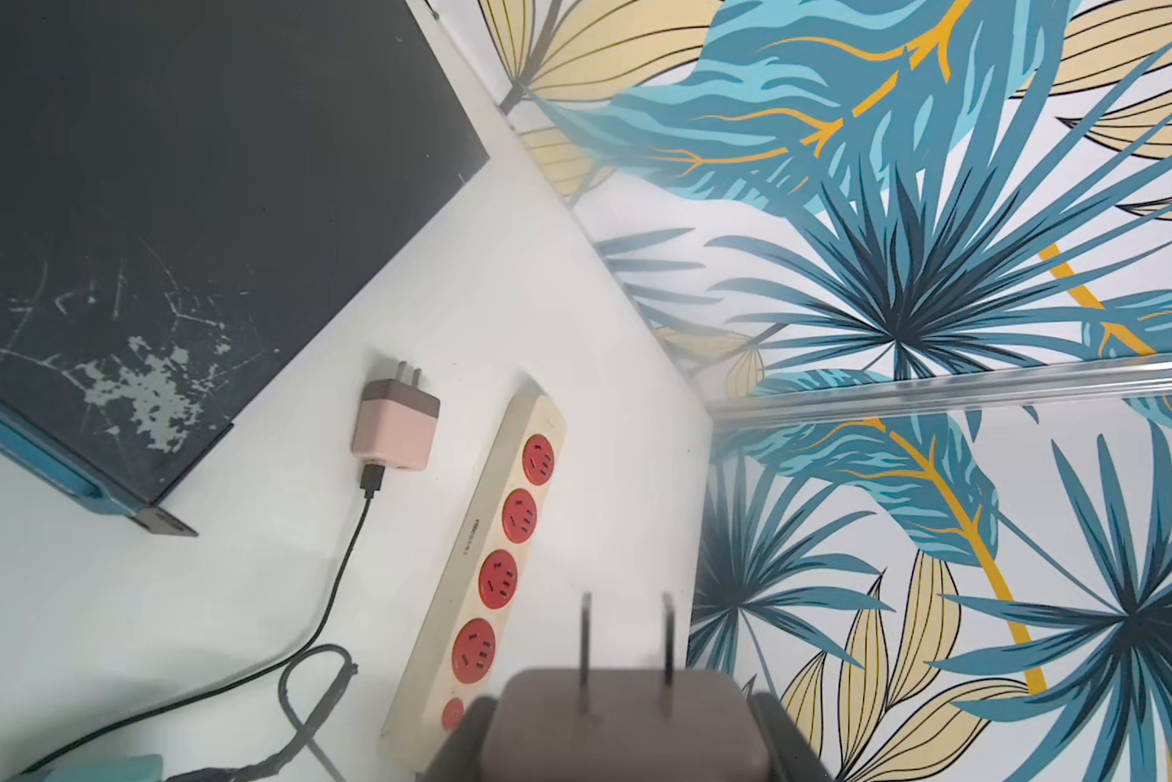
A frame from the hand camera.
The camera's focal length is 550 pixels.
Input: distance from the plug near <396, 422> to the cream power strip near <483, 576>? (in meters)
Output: 0.115 m
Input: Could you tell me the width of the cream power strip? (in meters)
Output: 0.051 m
